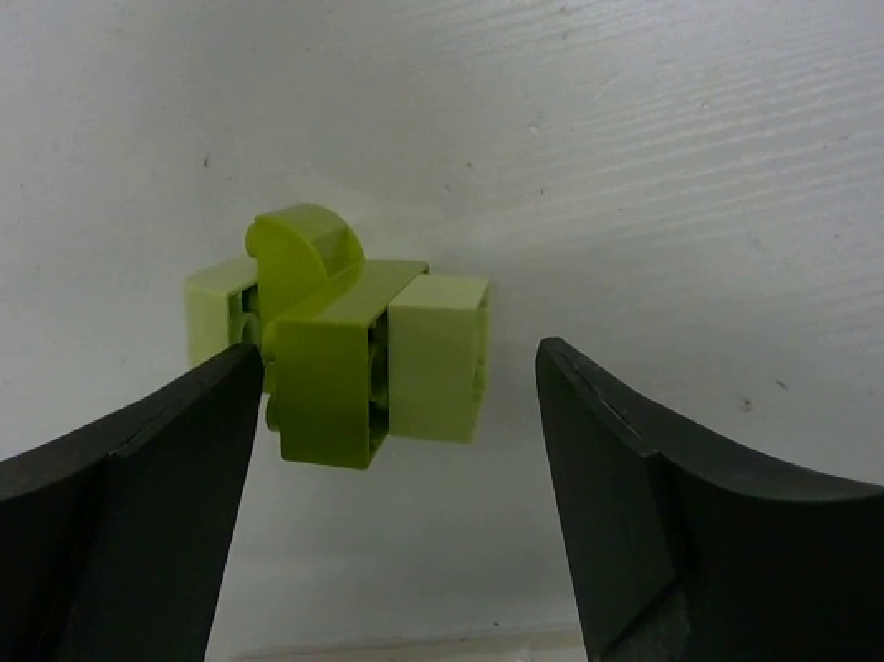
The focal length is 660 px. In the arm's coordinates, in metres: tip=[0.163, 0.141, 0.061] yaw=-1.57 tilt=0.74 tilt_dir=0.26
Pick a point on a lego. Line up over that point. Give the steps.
Lego: at (437, 318)
Where the gripper would land: (397, 353)
Error right in the image ~ 0.011 m
Error up in the image ~ 0.010 m
Image right, in the arm's axes = (cos(yaw), sin(yaw)) = (cos(-1.57), sin(-1.57)) = (0.001, -1.000)
Image up, in the arm's axes = (-sin(yaw), cos(yaw)) = (1.000, 0.001)
Move = error right * image right + error up * image up = 0.011 * (0.001, -1.000) + 0.010 * (1.000, 0.001) = (0.010, -0.011) m
Target = tip + move = (0.163, 0.141) + (0.010, -0.011) = (0.173, 0.130) m
Length of the move = sqrt(0.010**2 + (-0.011)**2) = 0.015 m
Lined up to begin with (within 0.02 m)? 0.015 < 0.02, so yes
